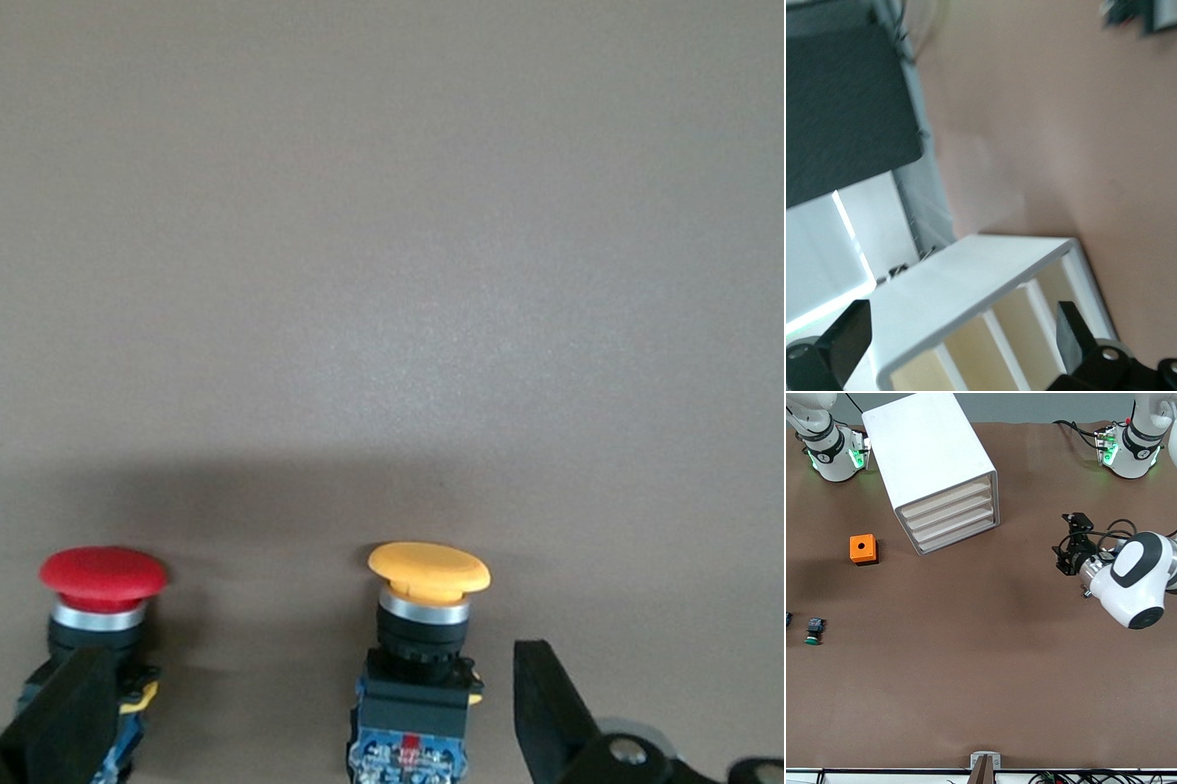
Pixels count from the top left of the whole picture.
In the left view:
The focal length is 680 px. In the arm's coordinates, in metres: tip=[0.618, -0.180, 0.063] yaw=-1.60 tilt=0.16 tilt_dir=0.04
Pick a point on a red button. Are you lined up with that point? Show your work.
Red button: pixel (103, 627)
Going straight down, the gripper lands at: (328, 588)
Gap right in the image ≈ -0.071 m
Gap up in the image ≈ -0.007 m
Image right, in the arm's axes = (cos(yaw), sin(yaw)) = (cos(-1.60), sin(-1.60)) = (-0.029, -1.000)
Image up, in the arm's axes = (-sin(yaw), cos(yaw)) = (1.000, -0.029)
Move = gap right · image right + gap up · image up = -0.071 · (-0.029, -1.000) + (-0.007) · (1.000, -0.029) = (-0.005, 0.071) m
New position = tip + move = (0.618, -0.180) + (-0.005, 0.071) = (0.613, -0.109) m
Length of the move = √((-0.005)² + 0.071²) = 0.071 m
Lined up (within 0.02 m)? 0.071 ≥ 0.02, so no
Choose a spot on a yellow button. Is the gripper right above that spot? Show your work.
Yellow button: pixel (428, 669)
Going straight down, the gripper lands at: (328, 588)
Gap right in the image ≈ 0.033 m
Gap up in the image ≈ -0.021 m
Image right, in the arm's axes = (cos(yaw), sin(yaw)) = (cos(-1.60), sin(-1.60)) = (-0.029, -1.000)
Image up, in the arm's axes = (-sin(yaw), cos(yaw)) = (1.000, -0.029)
Move = gap right · image right + gap up · image up = 0.033 · (-0.029, -1.000) + (-0.021) · (1.000, -0.029) = (-0.022, -0.032) m
New position = tip + move = (0.618, -0.180) + (-0.022, -0.032) = (0.596, -0.212) m
Length of the move = √((-0.022)² + (-0.032)²) = 0.039 m
Lined up (within 0.02 m)? 0.039 ≥ 0.02, so no
